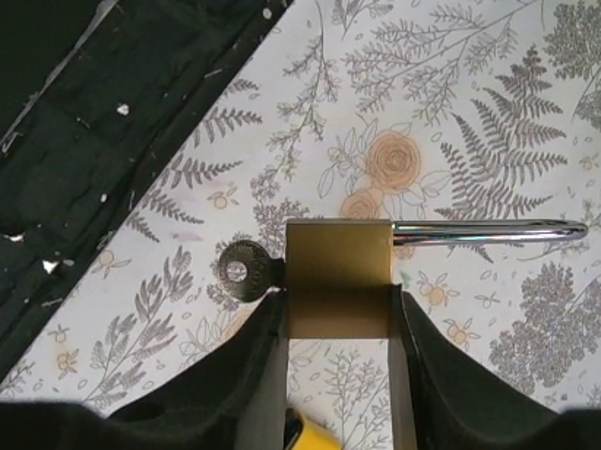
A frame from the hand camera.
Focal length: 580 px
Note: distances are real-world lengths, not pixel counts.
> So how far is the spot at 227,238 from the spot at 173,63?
11 centimeters.
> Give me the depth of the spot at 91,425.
4 centimeters.
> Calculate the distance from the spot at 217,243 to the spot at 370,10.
18 centimeters.
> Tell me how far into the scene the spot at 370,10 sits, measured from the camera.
37 centimeters.
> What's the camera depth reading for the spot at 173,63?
34 centimeters.
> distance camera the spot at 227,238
36 centimeters.
